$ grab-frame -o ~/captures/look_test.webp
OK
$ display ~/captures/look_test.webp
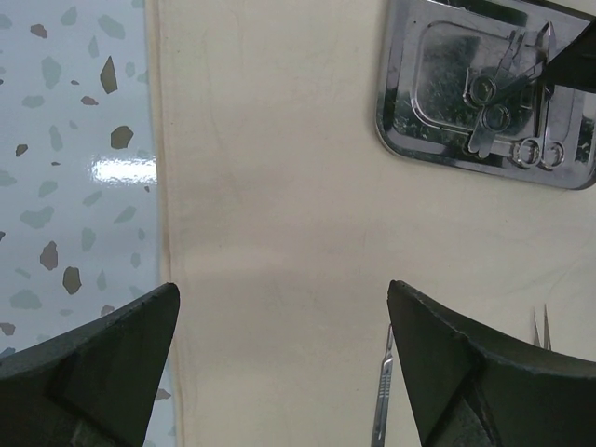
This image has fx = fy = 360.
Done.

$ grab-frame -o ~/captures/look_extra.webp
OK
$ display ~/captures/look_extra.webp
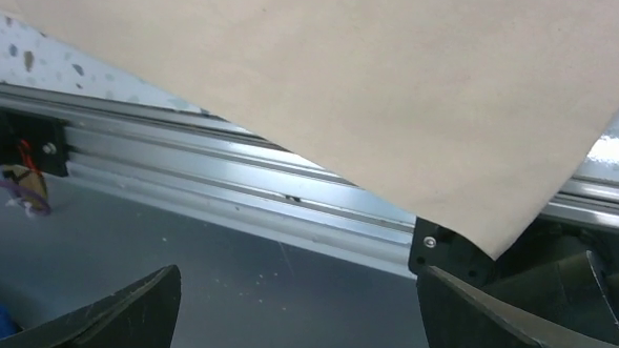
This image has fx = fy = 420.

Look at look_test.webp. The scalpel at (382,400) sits 23 centimeters from the gripper's fingertips.
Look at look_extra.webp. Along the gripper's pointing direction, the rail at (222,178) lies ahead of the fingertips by 21 centimeters.
